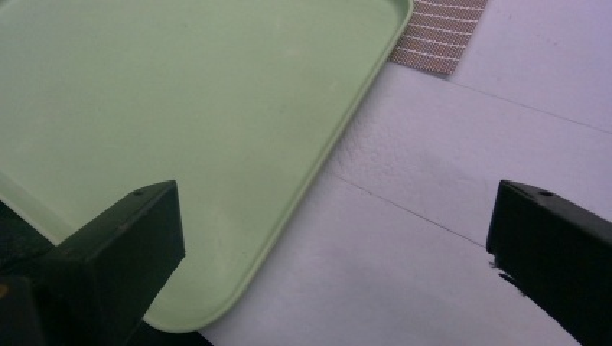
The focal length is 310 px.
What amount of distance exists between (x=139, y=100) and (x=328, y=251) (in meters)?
0.18

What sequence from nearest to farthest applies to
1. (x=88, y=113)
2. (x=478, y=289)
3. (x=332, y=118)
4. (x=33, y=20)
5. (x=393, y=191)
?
1. (x=478, y=289)
2. (x=393, y=191)
3. (x=332, y=118)
4. (x=88, y=113)
5. (x=33, y=20)

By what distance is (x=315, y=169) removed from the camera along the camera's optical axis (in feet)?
0.58

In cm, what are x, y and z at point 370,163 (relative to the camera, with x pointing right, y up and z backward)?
(3.8, 0.5, -18.5)

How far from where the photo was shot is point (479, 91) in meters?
0.20

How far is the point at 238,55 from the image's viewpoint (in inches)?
9.18

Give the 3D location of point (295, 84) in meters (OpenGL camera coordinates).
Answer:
(-0.007, 0.060, -0.214)

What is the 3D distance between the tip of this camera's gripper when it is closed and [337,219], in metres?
0.06

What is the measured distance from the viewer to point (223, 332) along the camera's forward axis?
15.7 centimetres

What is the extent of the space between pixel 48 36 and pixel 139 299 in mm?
318

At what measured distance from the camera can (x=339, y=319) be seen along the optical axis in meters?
0.15

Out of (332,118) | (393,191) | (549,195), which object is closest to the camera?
(549,195)

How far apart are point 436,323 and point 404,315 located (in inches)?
0.57

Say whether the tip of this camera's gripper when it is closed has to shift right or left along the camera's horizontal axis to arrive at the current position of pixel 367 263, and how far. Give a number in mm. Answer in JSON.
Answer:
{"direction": "right", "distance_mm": 23}

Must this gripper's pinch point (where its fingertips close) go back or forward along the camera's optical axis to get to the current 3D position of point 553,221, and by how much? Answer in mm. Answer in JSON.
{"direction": "back", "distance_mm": 39}

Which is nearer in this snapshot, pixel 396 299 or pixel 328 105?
pixel 396 299

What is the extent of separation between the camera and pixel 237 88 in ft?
0.72

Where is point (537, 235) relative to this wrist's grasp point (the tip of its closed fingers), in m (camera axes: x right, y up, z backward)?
(0.049, -0.009, 0.035)

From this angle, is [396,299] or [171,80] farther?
[171,80]

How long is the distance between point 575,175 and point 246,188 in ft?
0.59

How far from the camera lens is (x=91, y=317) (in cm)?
5.7

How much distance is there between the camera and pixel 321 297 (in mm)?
157

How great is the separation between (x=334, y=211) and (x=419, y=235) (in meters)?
0.05

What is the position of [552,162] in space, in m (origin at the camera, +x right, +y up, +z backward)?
(0.136, 0.006, -0.171)

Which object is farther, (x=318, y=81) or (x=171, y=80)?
(x=171, y=80)

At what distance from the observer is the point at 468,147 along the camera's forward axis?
0.594ft

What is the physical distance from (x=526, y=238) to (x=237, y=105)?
17.9cm
